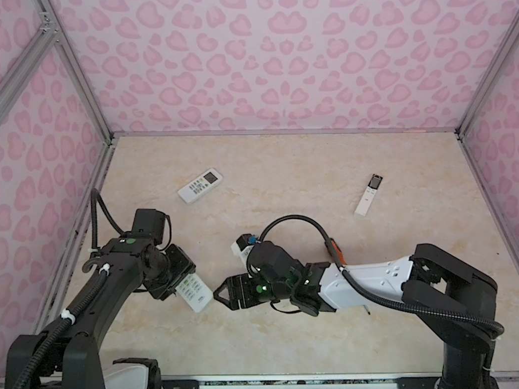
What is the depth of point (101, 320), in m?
0.48
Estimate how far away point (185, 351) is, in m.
0.81
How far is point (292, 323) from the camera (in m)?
0.85
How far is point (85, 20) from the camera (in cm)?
96.2
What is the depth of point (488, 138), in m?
1.16
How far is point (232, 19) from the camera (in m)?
0.97
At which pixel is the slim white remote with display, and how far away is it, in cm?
(370, 191), 106.0 cm
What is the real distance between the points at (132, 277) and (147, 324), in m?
0.33
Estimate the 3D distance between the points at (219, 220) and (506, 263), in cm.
74.5
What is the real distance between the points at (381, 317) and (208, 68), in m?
0.80
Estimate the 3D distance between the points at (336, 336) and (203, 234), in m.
0.41
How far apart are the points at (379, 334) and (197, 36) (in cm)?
86.4
